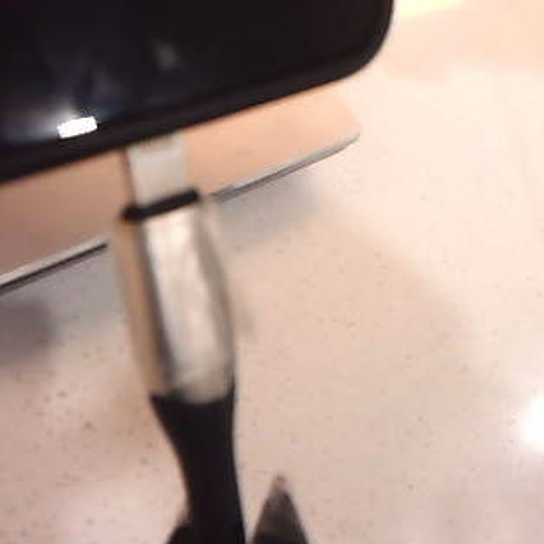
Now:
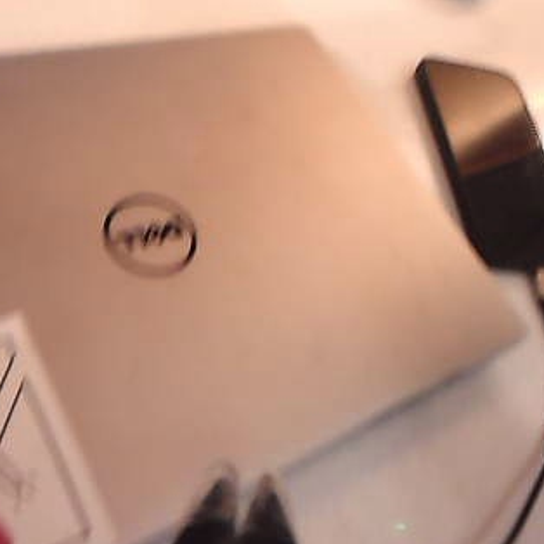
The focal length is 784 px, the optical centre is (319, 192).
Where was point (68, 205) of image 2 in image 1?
out of view
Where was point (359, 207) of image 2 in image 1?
out of view
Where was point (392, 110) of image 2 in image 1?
out of view
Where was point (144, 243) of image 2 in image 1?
out of view
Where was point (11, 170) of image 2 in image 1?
out of view
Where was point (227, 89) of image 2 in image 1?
out of view
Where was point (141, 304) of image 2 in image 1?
out of view
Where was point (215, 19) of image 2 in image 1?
out of view
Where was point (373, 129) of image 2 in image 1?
out of view
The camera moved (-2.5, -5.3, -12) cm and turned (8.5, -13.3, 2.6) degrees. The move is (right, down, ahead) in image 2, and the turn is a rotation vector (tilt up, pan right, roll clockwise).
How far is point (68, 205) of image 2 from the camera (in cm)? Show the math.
Match in image 1: out of view, so can't triangulate
Depth ≈ 33.1 cm
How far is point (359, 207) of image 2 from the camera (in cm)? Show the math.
Match in image 1: out of view, so can't triangulate
Depth ≈ 40.1 cm
